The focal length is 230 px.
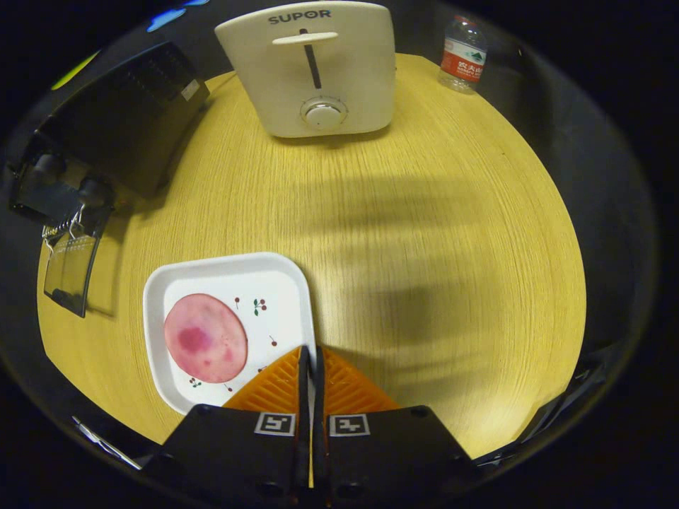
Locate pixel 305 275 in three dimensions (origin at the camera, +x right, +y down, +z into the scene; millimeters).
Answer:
(-24, 17, 159)

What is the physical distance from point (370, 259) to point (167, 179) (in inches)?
10.13

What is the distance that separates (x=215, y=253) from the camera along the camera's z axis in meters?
0.164

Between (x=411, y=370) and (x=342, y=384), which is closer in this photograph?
(x=342, y=384)

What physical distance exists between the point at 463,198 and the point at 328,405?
0.195m

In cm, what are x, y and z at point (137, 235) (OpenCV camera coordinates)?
(-22.6, -2.7, 18.0)

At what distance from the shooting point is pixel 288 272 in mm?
155

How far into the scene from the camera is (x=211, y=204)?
182 mm

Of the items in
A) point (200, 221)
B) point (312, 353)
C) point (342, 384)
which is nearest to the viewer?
point (342, 384)

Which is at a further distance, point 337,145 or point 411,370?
point 337,145

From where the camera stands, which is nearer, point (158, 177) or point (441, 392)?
point (441, 392)

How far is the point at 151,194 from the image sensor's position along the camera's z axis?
177mm

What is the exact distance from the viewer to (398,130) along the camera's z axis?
7.96 inches

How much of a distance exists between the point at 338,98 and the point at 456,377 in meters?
0.271

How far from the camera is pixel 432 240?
160 millimetres

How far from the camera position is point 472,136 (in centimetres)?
19.9

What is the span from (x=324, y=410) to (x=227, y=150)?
0.911ft

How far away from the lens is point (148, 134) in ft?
0.456

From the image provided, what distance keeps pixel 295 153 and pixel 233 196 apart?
7.5cm

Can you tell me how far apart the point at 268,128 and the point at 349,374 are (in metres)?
0.242

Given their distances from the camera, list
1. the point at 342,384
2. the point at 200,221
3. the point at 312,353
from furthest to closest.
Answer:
the point at 200,221 → the point at 312,353 → the point at 342,384

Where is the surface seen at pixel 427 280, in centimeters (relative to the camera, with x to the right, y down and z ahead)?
(6.3, 2.1, 15.2)

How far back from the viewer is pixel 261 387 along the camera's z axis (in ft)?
0.293
